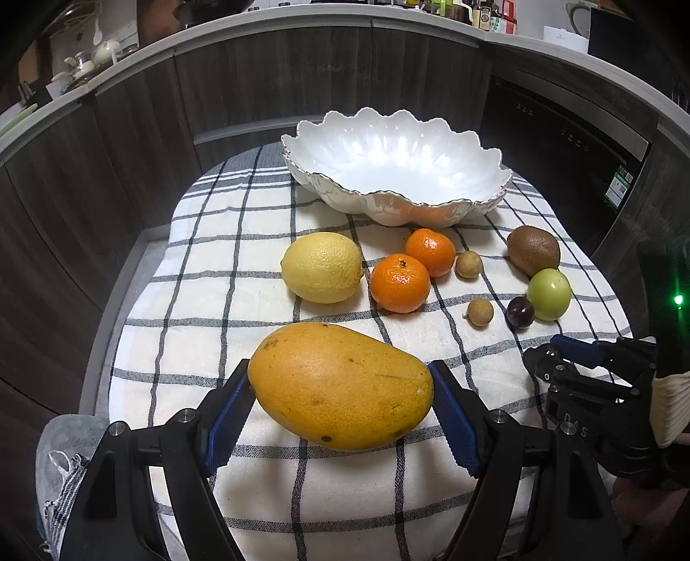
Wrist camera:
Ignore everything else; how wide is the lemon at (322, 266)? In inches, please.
about 2.3 inches

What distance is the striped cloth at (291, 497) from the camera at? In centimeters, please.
about 12.4 centimeters

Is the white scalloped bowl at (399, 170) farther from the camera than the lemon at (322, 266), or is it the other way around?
the white scalloped bowl

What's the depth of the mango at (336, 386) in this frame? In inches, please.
about 3.6 inches

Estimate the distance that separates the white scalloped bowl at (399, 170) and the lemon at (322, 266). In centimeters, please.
about 24.8 centimeters

